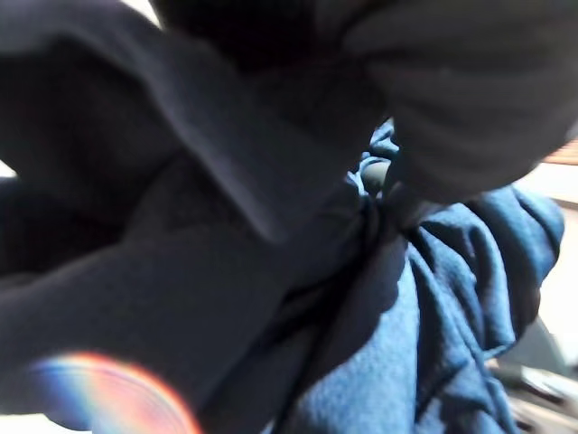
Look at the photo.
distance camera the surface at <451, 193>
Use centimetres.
Approximately 8.0 centimetres.
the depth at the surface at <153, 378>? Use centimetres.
It's 6.5 centimetres away.
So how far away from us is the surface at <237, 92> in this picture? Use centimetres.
That's 6.7 centimetres.
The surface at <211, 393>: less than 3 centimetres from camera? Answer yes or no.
No
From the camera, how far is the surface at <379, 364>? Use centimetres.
6.8 centimetres.
